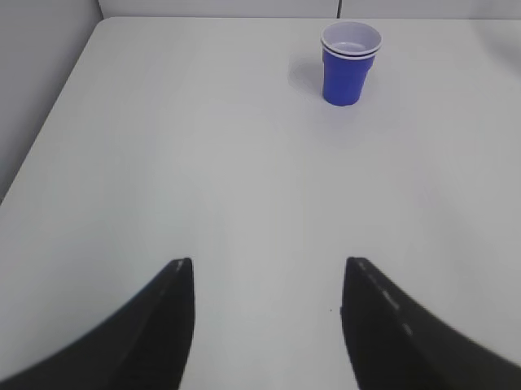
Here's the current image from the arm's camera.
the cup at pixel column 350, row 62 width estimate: 5.8 cm.
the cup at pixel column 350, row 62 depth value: 47.1 cm.
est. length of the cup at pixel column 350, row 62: 10.4 cm.
